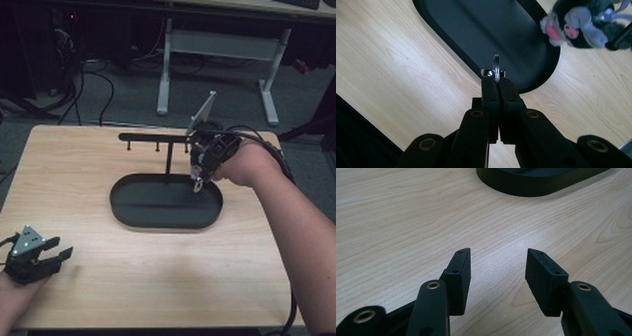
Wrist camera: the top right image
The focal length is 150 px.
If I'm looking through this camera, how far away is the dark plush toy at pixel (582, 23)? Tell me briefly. The range from the camera to the dark plush toy at pixel (582, 23) is 6 inches.
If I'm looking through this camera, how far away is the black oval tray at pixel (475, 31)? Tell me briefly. The range from the camera to the black oval tray at pixel (475, 31) is 11 inches.
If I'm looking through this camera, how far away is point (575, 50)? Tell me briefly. The range from the camera to point (575, 50) is 12 inches.
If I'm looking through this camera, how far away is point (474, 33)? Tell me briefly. The range from the camera to point (474, 33) is 11 inches.
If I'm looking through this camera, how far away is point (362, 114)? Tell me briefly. The range from the camera to point (362, 114) is 12 inches.
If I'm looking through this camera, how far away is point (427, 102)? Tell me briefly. The range from the camera to point (427, 102) is 12 inches.
